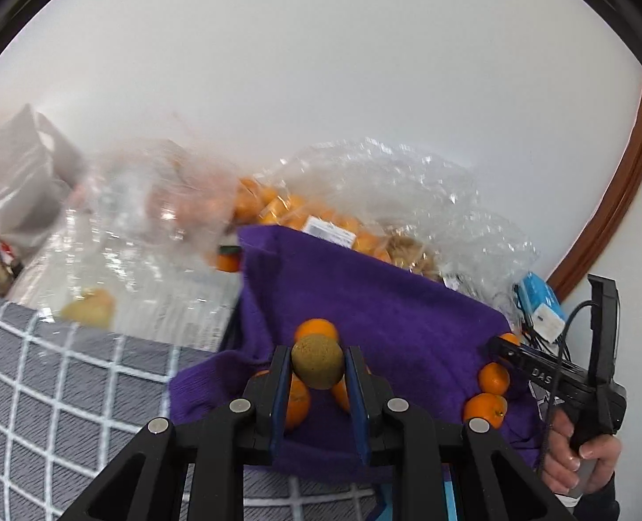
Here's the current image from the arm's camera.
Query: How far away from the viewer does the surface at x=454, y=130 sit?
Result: I'd say 0.334m.
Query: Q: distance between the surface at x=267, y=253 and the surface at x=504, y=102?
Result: Around 0.417m, point to point.
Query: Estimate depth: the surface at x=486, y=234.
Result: Roughly 0.358m from the viewpoint.
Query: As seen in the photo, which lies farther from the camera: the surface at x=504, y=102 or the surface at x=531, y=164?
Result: The surface at x=531, y=164 sits farther back.
